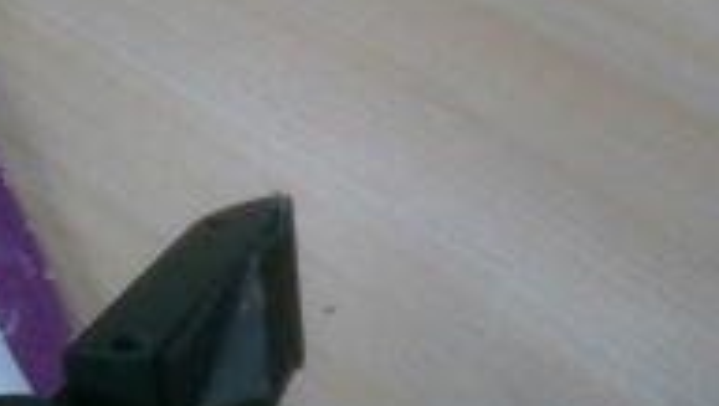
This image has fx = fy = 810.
Estimate the camera's range to the point at (389,39).
a: 9.3cm b: 16.5cm
b
which is deeper the point at (54,232) or the point at (325,363)
a: the point at (325,363) b: the point at (54,232)
b
Let me know the depth of the point at (642,217).
a: 44.3cm b: 79.9cm c: 13.6cm d: 24.6cm
c
Is the point at (508,355) nearer the camera than the point at (102,121), or is it the reverse?
a: the point at (508,355) b: the point at (102,121)
a
Find the distance between the point at (605,139) and the camera.
a: 14.5cm b: 20.5cm
a
Taking depth into account, what's the distance between the point at (508,355) and the point at (325,363)?
a: 12.4cm b: 25.1cm c: 3.0cm d: 6.1cm
c
